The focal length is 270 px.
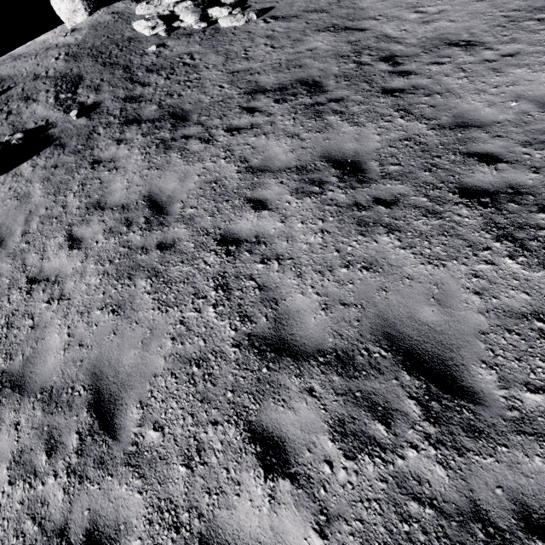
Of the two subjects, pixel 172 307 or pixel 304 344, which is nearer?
pixel 304 344

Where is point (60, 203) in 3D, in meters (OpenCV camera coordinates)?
(-5.53, -1.81, 7.12)

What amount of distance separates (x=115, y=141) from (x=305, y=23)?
9.26 m

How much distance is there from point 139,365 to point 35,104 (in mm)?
13648

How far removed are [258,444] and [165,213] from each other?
484cm

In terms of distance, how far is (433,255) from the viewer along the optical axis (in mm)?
3891

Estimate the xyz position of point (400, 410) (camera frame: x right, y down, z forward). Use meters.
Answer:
(1.35, 1.46, 2.88)

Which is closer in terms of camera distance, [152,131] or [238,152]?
[238,152]

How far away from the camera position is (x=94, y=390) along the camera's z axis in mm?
3854

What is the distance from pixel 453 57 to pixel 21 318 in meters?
11.7

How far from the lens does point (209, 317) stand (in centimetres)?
412

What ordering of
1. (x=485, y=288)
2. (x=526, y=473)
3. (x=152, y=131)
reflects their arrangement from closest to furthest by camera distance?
(x=526, y=473) → (x=485, y=288) → (x=152, y=131)

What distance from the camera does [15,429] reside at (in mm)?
3795

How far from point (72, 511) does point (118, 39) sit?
19.4m

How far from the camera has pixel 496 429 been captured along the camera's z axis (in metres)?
2.62

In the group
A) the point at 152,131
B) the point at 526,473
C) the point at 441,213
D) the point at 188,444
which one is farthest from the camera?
the point at 152,131

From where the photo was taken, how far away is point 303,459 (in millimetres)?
2816

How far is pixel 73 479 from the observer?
325 cm

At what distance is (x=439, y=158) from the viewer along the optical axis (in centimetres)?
510

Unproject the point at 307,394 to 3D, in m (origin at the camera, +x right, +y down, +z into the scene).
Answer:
(0.41, 1.43, 3.18)

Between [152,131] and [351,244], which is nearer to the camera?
[351,244]

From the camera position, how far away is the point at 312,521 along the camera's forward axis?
2.52 metres

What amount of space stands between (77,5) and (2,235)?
18.9 meters
